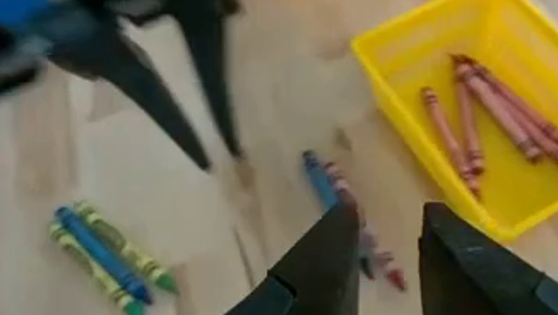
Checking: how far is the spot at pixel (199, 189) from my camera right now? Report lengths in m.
~0.366m
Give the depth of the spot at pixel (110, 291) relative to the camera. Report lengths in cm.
~33.3cm
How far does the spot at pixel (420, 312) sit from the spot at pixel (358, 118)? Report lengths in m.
~0.134m
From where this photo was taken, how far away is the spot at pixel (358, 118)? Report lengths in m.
~0.373m
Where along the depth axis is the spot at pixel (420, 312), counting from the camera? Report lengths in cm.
~30.0cm
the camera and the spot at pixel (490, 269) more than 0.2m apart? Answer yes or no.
no
